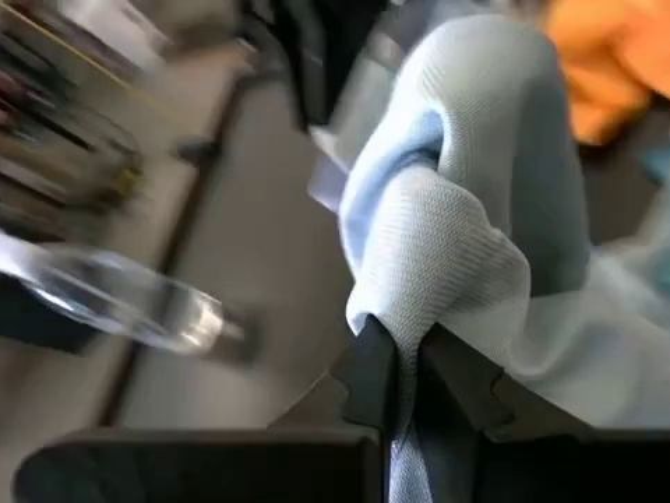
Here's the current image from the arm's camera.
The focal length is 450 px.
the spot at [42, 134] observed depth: 321 centimetres
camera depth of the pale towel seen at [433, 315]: 10 centimetres
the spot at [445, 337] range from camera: 9 centimetres
